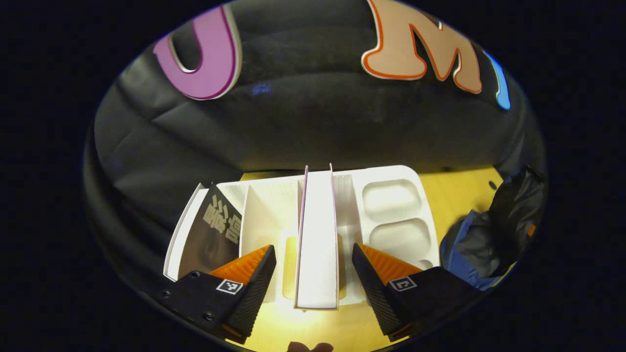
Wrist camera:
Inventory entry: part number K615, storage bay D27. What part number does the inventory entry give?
Part number K615
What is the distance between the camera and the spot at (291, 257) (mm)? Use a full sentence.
The estimated depth of the spot at (291, 257) from the camera is 325 millimeters.
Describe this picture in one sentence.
A fisheye view shows a gripper with black and orange fingers around a thin, white-edged object above a white compartment tray on a yellow surface, with a dark-covered book to the left and large colourful letters on a black backdrop.
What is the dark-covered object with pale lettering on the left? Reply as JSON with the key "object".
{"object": "book"}
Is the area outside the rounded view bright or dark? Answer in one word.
Dark
